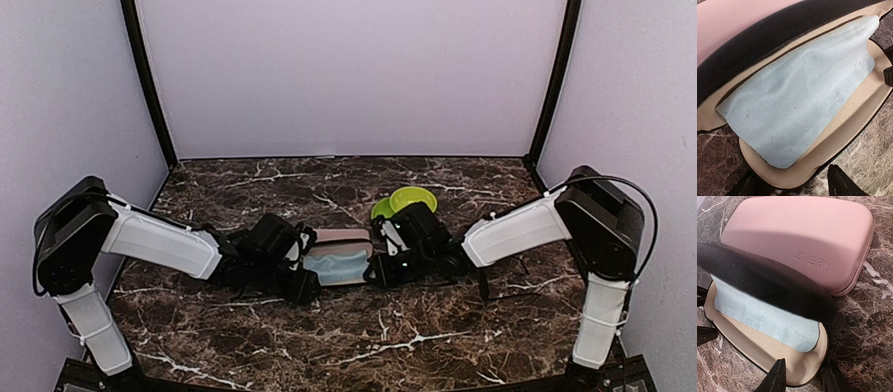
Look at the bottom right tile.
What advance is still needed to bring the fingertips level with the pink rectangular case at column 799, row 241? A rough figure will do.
Close to 4 cm.

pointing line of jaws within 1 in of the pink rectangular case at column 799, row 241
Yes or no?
No

